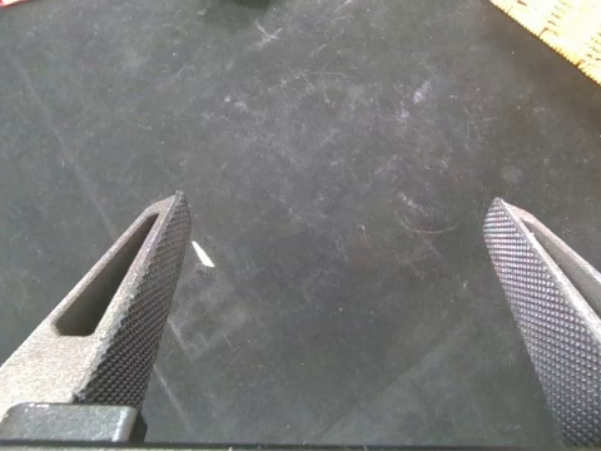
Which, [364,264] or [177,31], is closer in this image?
[364,264]

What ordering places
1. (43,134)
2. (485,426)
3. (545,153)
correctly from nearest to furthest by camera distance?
(485,426) < (545,153) < (43,134)

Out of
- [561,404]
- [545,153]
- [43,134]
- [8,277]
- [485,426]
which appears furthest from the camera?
[43,134]

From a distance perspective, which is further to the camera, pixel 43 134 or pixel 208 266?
pixel 43 134

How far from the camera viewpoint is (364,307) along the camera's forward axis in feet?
0.80

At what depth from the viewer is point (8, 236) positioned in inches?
11.56

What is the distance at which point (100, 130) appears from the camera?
0.31m

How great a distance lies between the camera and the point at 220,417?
0.24 meters

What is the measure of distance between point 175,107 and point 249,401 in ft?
0.69

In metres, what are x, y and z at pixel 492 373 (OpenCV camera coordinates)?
(0.107, 0.083, 0.223)

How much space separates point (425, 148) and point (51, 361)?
9.40 inches

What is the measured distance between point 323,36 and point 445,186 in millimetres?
143

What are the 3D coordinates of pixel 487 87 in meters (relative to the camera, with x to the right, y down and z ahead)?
(0.126, -0.093, 0.270)

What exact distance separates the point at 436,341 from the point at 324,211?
0.339 ft

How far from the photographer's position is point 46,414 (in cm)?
7.1

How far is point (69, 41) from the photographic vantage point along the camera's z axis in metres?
0.34

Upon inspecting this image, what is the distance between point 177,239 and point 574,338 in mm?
108

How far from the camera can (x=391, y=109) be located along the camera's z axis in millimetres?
276

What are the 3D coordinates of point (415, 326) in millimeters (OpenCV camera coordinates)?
(67, 59, 236)

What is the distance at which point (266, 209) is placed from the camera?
10.61 inches

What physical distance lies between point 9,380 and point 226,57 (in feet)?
0.91

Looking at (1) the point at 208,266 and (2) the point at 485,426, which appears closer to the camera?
(2) the point at 485,426

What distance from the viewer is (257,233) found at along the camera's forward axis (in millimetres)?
266
